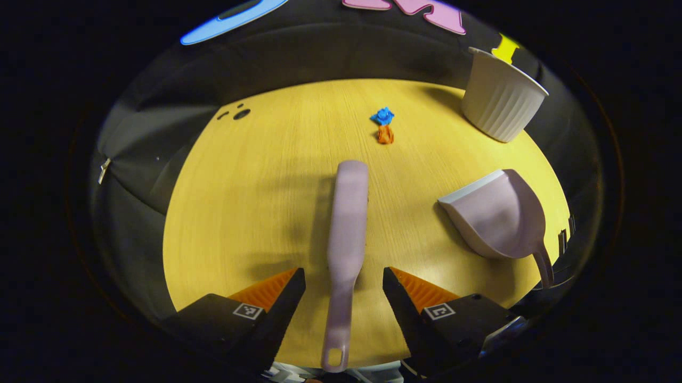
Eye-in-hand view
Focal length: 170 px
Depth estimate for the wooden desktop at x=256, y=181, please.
Approximately 25.1cm
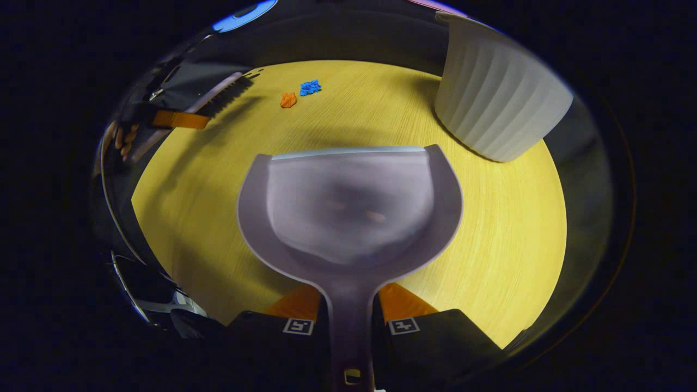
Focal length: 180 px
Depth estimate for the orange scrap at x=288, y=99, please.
Approximately 24.0cm
